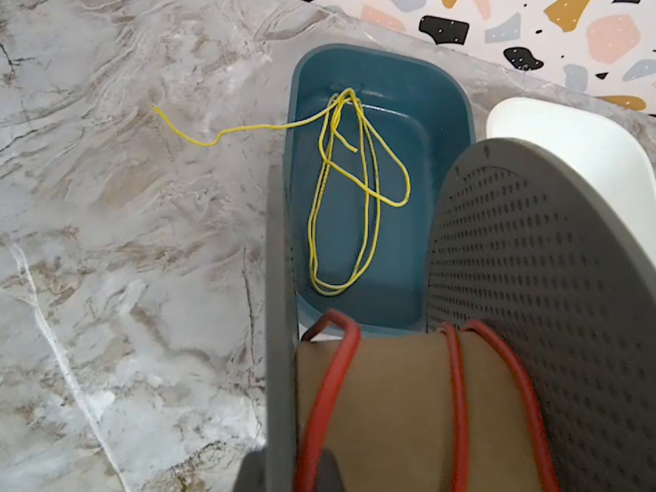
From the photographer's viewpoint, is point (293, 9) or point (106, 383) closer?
point (106, 383)

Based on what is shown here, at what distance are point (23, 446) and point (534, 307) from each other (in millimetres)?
350

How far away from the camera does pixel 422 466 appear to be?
0.125 metres

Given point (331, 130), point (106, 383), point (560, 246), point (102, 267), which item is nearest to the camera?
point (560, 246)

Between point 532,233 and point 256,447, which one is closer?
point 532,233

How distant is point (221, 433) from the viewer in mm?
374

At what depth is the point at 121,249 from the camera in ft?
1.313

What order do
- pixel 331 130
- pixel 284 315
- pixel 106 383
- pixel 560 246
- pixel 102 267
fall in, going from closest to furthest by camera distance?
pixel 284 315 < pixel 560 246 < pixel 106 383 < pixel 102 267 < pixel 331 130

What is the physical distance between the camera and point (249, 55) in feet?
1.641

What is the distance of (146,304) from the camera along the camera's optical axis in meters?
0.391

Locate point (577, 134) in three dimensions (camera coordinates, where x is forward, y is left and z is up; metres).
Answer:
(0.504, -0.240, 0.103)

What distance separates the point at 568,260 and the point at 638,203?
1.447 feet

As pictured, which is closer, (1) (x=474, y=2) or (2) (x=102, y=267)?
(2) (x=102, y=267)

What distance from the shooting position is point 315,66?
0.441m

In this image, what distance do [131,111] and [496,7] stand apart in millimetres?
395

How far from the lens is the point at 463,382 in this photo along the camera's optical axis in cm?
13.7

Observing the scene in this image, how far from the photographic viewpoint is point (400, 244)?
460 millimetres

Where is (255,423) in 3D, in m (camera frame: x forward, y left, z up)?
(0.382, 0.055, -0.120)

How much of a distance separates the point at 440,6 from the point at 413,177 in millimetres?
202

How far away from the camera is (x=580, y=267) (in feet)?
0.355

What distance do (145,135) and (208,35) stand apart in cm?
12.9

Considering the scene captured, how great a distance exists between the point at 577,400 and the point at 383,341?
5.1 centimetres

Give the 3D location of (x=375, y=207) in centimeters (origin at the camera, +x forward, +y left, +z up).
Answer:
(46.6, -4.1, 3.4)
